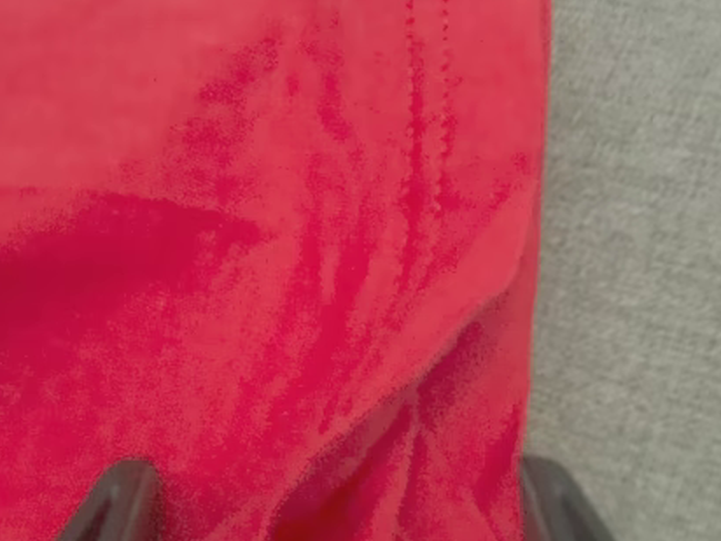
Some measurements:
deeper of the spot at (137, 84) and the spot at (6, 494)	the spot at (137, 84)
point-to-point distance the spot at (6, 494)–the spot at (583, 254)	8.0 cm
more distant: the spot at (158, 2) or the spot at (67, 202)	the spot at (158, 2)
the spot at (583, 254) camera range	12.1 cm
3D dist the spot at (158, 2) to the spot at (67, 202)	3.8 cm
